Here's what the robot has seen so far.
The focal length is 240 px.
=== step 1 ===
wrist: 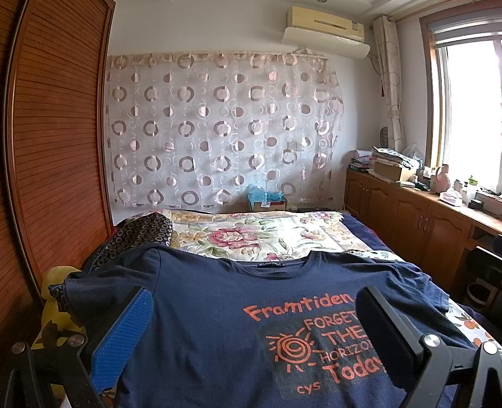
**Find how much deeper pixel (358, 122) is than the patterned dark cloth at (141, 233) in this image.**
by 5.6 feet

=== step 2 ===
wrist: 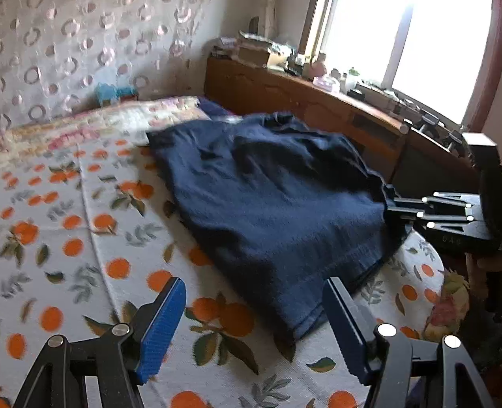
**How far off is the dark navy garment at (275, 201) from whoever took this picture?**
0.8 feet from the camera.

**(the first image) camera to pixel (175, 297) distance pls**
Approximately 1.1 feet.

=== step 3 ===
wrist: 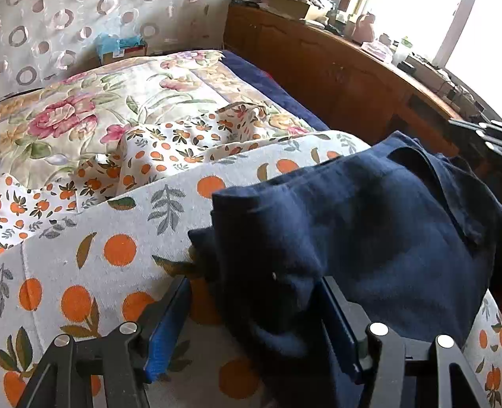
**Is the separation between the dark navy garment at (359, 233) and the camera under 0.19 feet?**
nope

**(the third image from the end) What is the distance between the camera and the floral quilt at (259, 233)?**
That's 4.3 feet.

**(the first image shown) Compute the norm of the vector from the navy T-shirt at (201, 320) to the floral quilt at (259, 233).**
~3.2 feet

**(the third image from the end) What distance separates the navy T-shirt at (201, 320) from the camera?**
Its depth is about 1.1 feet.

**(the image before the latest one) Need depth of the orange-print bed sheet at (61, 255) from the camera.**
The depth is 0.5 feet.

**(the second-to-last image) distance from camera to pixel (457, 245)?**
0.5 feet or so.

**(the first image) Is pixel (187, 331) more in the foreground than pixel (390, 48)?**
yep

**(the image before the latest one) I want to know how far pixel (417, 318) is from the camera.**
Maybe 0.6 feet.

